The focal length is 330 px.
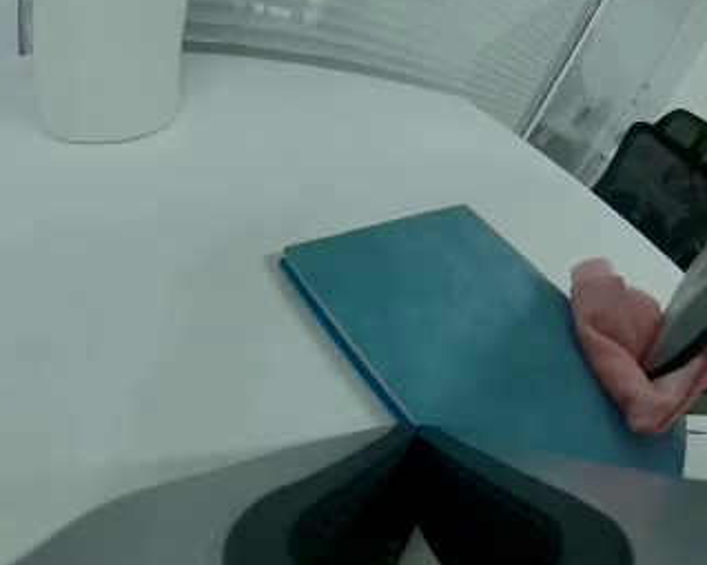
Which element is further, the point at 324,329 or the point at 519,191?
the point at 519,191

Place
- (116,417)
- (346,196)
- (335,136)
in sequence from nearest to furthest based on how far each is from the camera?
(116,417)
(346,196)
(335,136)

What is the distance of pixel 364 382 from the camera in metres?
0.134

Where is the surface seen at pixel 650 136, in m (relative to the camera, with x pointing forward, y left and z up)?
(0.858, -1.055, 0.528)

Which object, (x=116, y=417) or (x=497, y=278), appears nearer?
(x=116, y=417)

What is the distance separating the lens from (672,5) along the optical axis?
2.472 feet

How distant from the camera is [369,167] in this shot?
10.33 inches

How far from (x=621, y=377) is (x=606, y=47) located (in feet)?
4.057

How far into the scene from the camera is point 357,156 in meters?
0.271

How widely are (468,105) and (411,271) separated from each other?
1.912 feet

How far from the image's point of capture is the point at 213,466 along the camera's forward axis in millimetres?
99

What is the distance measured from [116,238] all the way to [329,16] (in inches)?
16.86

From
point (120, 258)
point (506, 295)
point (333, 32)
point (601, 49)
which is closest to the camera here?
point (120, 258)

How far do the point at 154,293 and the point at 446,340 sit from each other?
0.129m

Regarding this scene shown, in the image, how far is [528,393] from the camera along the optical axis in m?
0.140

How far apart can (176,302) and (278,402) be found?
5.9 cm

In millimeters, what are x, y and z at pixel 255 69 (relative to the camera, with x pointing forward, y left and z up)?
(346, 119, 243)

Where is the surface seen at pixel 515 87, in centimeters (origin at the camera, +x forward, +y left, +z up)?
(68.7, -38.8, 48.5)

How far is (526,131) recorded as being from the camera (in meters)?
0.837

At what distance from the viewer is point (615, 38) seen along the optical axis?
749 millimetres

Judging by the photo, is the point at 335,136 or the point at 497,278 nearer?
the point at 497,278

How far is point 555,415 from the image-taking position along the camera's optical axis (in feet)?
0.443

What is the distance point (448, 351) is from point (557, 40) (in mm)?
927
